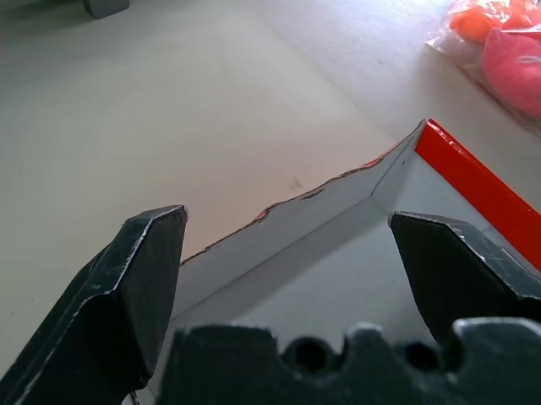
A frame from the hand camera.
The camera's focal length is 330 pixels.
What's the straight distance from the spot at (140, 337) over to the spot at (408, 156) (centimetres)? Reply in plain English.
From the spot at (140, 337) to the spot at (408, 156) it is 19.2 cm.
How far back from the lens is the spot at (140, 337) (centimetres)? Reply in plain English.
Relative to the camera, the spot at (140, 337) sits at a depth of 6.3 cm.
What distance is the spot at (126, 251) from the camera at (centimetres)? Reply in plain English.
The distance between the lens and the spot at (126, 251) is 6.5 cm.
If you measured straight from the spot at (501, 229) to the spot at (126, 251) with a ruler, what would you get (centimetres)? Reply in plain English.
The distance of the spot at (501, 229) from the spot at (126, 251) is about 19.6 cm.
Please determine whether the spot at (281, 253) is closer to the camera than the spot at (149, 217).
nope
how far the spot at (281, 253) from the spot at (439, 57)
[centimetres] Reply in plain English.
The estimated distance from the spot at (439, 57) to the spot at (281, 253) is 31.1 cm.
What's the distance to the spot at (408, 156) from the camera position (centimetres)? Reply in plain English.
Looking through the camera, the spot at (408, 156) is about 20.9 cm away.
